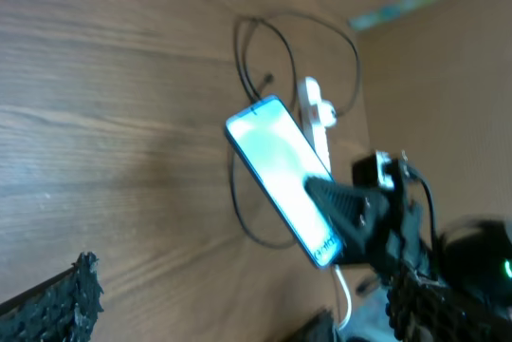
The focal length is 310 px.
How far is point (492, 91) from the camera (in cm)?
78.3
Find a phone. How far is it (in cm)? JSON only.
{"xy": [272, 147], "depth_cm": 29.0}
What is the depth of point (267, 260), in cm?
53.3
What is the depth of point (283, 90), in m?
0.627
